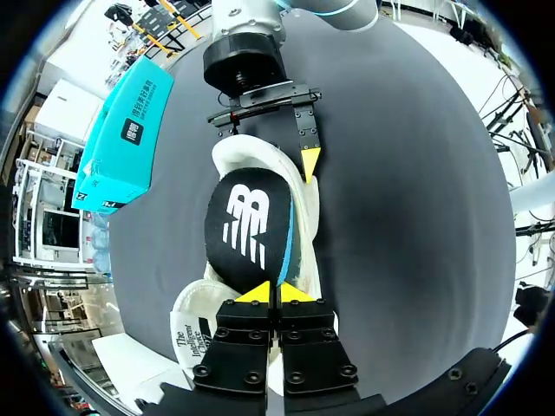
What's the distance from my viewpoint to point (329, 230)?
20.3 cm

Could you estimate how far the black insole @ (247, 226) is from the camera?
12.4 cm

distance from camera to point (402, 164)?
18.1 cm

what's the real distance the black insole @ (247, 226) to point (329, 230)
11.3 cm

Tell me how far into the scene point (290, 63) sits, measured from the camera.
26.0 cm

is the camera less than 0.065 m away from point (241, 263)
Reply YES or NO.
NO

